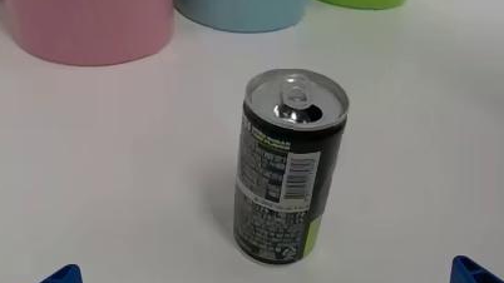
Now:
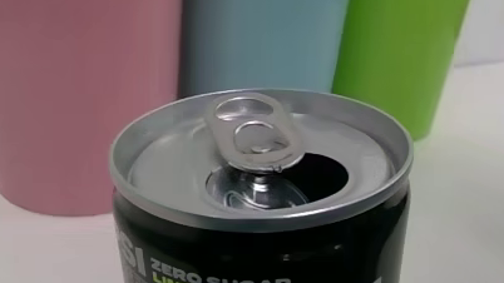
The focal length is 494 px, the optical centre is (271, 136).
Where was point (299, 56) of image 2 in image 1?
out of view
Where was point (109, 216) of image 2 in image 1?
[121, 67]
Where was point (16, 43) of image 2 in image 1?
out of view
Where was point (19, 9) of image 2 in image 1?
out of view
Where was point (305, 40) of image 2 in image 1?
out of view
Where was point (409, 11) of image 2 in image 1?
out of view
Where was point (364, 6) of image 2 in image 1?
out of view
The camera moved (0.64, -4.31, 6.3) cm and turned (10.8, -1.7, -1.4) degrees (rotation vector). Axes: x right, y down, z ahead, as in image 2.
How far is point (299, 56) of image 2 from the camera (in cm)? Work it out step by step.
Same point in image 1: out of view, so can't triangulate
Depth by eye ≈ 41.8 cm
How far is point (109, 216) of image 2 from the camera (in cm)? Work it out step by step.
Same point in image 1: (121, 67)
Lens distortion: small
Without the rotation = (121, 67) rotated by (-10.8, 1.7, 1.4) degrees = (139, 157)
Parallax in y = 157 - 216 = -59 px
Pixels from centre = 157 - 136 = 21 px
Depth = (focal length * move down - pixels from centre * move ahead) / parallax = (494 * (-4.31) - 21 * 6.3) / (-59) = (-2129.14 - 132.3) / (-59) = -2261.44 / (-59) = 38.3 cm
